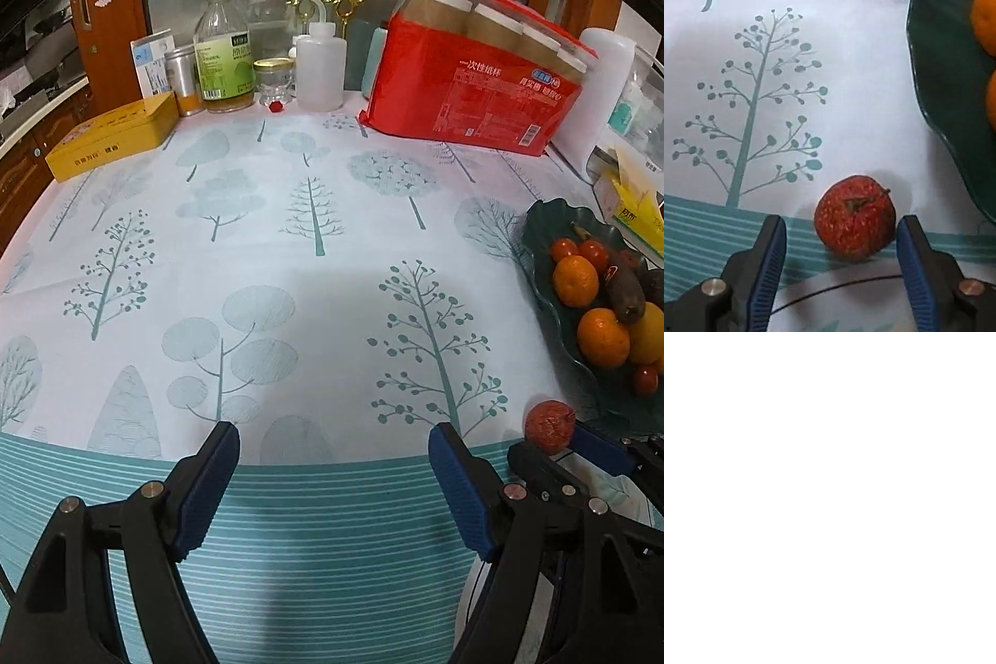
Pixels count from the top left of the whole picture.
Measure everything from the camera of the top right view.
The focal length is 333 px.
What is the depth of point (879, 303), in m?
0.117
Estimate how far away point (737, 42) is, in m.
0.189
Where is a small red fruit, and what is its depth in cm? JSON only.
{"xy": [854, 218], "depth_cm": 10.8}
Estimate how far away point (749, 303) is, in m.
0.071
